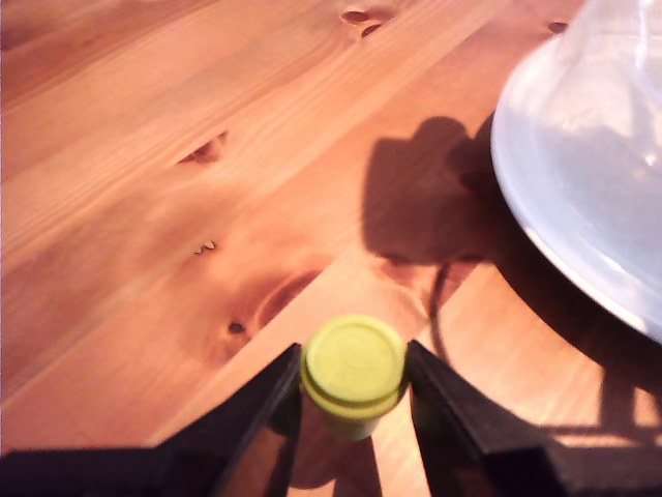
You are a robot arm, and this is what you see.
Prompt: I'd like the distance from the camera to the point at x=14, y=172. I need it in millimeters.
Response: ~220 millimeters

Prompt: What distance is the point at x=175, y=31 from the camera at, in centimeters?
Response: ~28.7 centimeters

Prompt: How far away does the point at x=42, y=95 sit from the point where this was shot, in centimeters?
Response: ~25.0 centimeters

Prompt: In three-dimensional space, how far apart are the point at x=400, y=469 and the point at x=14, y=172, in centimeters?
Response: ~21.5 centimeters

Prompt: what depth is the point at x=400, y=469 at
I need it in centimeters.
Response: ~15.6 centimeters

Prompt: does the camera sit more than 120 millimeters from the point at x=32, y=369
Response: yes

